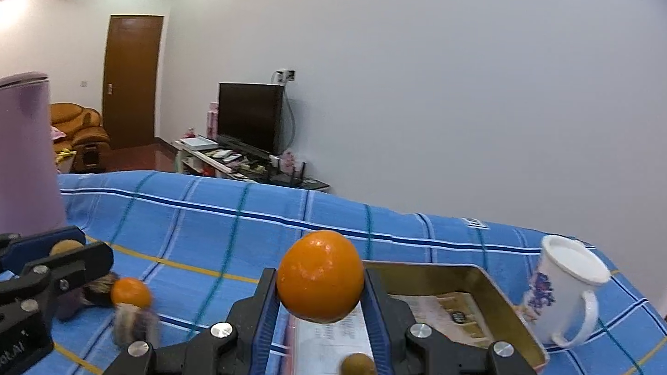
**Question:** Would pushing the small orange at x=321, y=271 toward the white mug at x=546, y=311 send it rightward in this image?
**Answer:** yes

**Question:** To push the white mug at x=546, y=311 toward the small orange at x=321, y=271, should I put my hand on the right or left side of the white mug at x=546, y=311, as seen from the camera?
**Answer:** right

**Question:** Suppose you list the objects from nearest to farthest relative to the camera. Is the small orange at x=321, y=271 listed later than the white mug at x=546, y=311?
**Answer:** no

**Question:** Suppose the small orange at x=321, y=271 and the white mug at x=546, y=311 were aligned directly in front of the lens, one behind the other. Which would hide the other, the white mug at x=546, y=311 or the small orange at x=321, y=271?
**Answer:** the small orange

